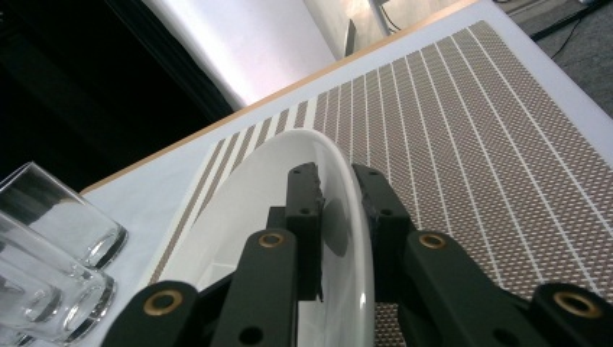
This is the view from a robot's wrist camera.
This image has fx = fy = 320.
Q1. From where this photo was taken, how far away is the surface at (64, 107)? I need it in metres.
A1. The camera sees the surface at (64, 107) at a depth of 1.337 m.

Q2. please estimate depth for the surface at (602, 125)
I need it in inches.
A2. From the lens, the surface at (602, 125) is about 5.5 in away.

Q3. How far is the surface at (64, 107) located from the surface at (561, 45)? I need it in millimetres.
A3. The vector from the surface at (64, 107) to the surface at (561, 45) has a length of 1965 mm.

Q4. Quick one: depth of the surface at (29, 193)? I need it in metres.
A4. The surface at (29, 193) sits 0.258 m from the camera.

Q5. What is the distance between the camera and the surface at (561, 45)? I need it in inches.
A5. The distance between the lens and the surface at (561, 45) is 43.6 in.

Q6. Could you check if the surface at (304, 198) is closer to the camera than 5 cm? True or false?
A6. False

